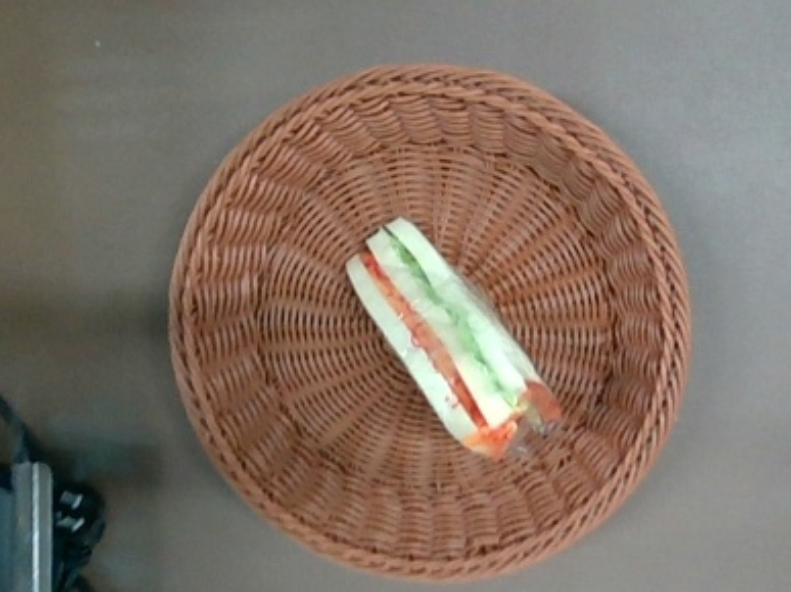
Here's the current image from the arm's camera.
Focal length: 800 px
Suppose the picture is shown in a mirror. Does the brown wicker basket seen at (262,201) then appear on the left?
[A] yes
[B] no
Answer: B
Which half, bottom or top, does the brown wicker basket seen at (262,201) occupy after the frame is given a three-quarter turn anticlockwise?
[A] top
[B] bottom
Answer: A
